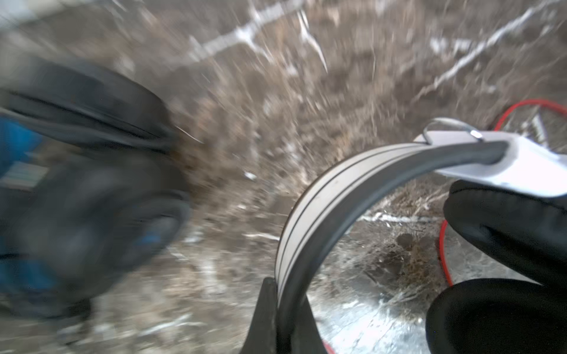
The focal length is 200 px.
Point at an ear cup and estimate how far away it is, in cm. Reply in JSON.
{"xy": [107, 213], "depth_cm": 11.4}
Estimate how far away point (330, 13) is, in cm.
22.4
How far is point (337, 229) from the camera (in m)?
0.063
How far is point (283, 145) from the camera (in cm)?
20.8
